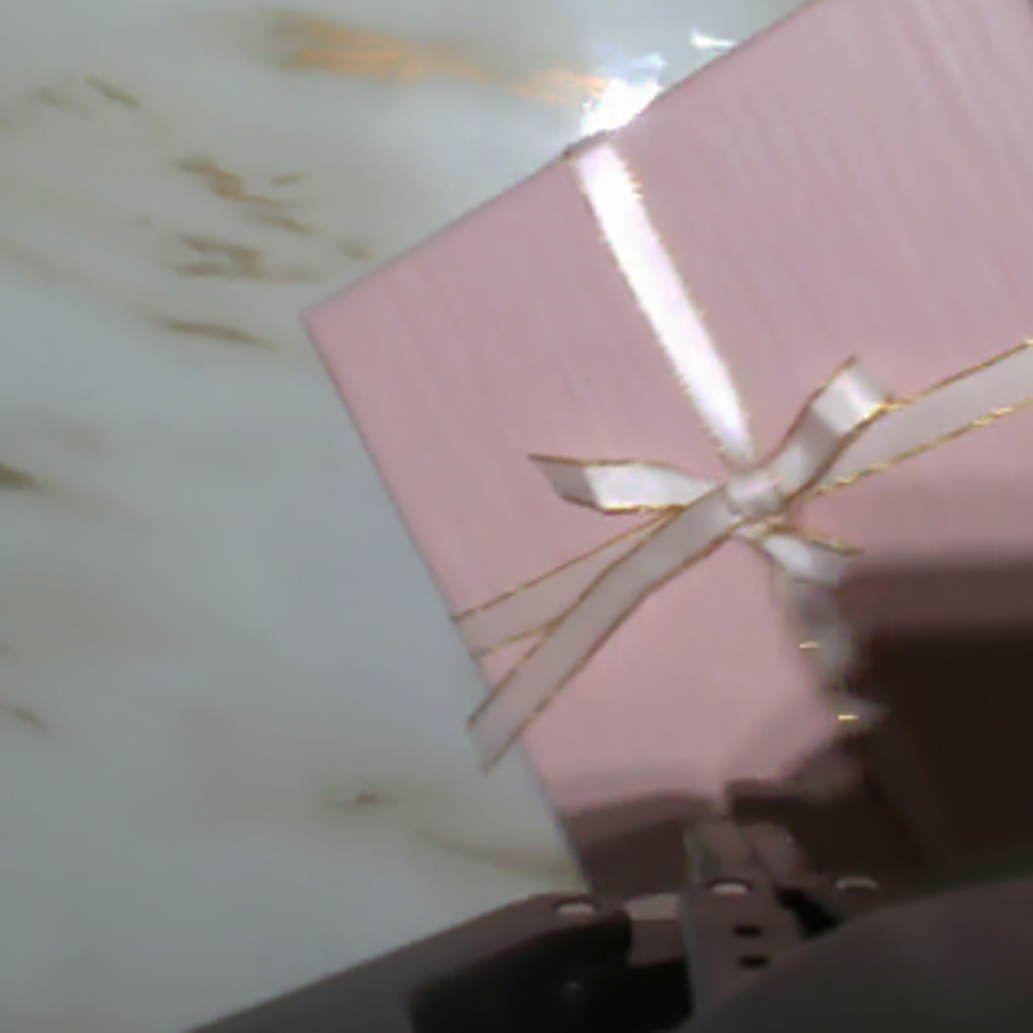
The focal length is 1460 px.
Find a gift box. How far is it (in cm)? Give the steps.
Position in the image: (804, 367)
Edge pixels: (676, 86), (984, 842)
Span in the image = sqrt((984 - 676)^2 + (842 - 86)^2) = 816 px
Real span ≈ 14.8 cm
Depth = focal length * real span / span in the image = 1460 * 14.8 / 816 = 26.5 cm
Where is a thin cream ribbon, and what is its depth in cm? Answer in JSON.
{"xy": [859, 432], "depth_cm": 25.8}
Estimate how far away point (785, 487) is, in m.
0.27
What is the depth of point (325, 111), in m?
0.36
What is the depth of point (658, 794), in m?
0.29
